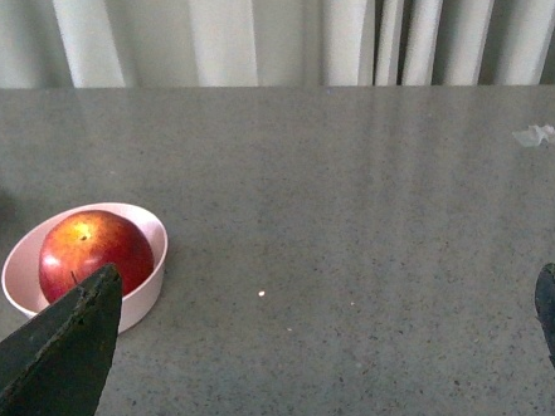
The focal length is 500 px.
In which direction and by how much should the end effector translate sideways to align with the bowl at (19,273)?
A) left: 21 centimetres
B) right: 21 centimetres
A)
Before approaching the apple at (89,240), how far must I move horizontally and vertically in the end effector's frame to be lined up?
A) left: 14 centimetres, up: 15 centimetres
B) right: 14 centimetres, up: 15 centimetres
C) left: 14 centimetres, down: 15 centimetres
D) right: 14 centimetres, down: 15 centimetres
C)
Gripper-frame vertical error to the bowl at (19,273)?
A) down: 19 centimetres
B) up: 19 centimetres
A)
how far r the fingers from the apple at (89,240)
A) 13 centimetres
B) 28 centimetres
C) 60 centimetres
B)
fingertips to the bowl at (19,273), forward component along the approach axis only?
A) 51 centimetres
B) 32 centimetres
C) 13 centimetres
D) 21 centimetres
D)
